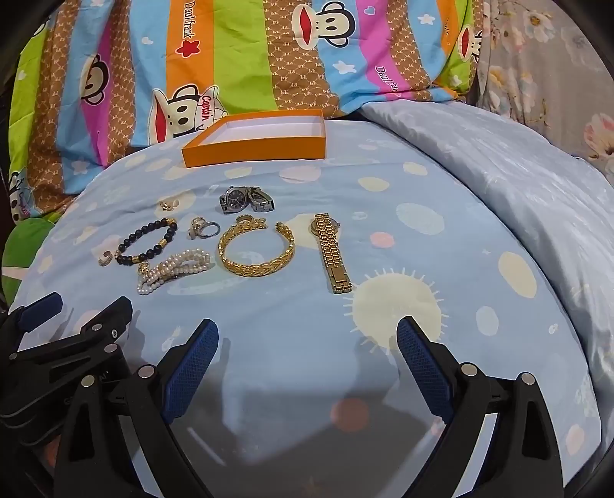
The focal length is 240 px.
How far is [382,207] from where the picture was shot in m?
0.218

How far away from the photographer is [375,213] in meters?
0.212

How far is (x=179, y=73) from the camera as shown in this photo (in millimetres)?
404

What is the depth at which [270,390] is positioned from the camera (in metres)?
0.111

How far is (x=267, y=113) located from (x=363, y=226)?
0.382 m

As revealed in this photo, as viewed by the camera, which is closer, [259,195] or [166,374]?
[166,374]

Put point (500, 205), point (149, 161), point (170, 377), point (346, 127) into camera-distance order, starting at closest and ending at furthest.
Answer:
1. point (170, 377)
2. point (500, 205)
3. point (149, 161)
4. point (346, 127)

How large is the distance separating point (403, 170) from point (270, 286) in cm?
23.5

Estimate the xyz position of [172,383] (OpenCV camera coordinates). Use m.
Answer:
(-0.046, 0.043, 0.063)

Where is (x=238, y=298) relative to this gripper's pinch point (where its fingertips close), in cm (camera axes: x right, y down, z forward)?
(-4.7, -1.0, 2.2)

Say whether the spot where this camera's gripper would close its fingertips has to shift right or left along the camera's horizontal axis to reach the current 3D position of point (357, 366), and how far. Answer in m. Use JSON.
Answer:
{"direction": "right", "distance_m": 0.026}

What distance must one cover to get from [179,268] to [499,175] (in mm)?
374

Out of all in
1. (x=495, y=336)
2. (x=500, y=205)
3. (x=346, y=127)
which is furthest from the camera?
(x=346, y=127)

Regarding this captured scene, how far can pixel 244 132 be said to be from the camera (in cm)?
40.2

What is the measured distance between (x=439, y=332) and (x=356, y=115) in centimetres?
53.9

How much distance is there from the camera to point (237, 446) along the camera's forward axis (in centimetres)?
8.9

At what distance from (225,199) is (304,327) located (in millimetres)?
143

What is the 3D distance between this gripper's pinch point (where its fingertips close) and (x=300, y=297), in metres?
0.026

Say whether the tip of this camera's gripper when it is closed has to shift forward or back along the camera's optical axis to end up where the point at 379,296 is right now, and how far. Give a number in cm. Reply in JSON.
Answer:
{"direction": "forward", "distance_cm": 2.2}

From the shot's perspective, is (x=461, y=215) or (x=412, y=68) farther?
(x=412, y=68)

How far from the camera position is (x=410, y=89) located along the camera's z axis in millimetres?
533

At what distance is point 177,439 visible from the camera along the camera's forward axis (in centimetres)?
8.6

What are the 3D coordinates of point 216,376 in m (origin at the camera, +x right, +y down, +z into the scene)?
(-0.052, 0.067, 0.115)

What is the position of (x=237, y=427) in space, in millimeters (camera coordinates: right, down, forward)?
(-37, 88, 96)

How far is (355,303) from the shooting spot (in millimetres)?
148

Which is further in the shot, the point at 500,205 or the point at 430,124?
the point at 430,124

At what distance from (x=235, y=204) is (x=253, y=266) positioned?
8.6 cm
